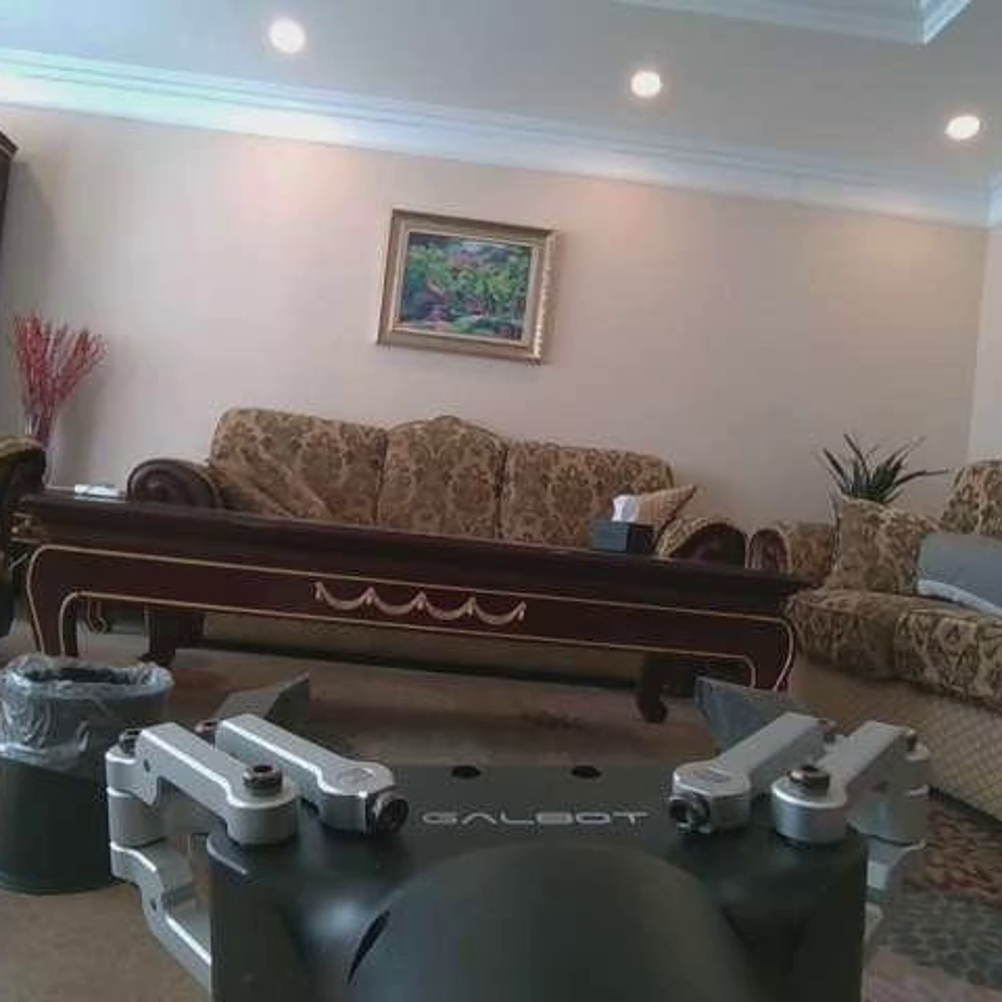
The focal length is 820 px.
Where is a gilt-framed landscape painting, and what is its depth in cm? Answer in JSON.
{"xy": [468, 280], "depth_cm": 396.1}
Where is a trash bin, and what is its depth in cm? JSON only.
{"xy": [61, 708], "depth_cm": 109.1}
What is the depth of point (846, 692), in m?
2.301
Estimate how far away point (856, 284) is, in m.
4.076
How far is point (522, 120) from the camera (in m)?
3.974
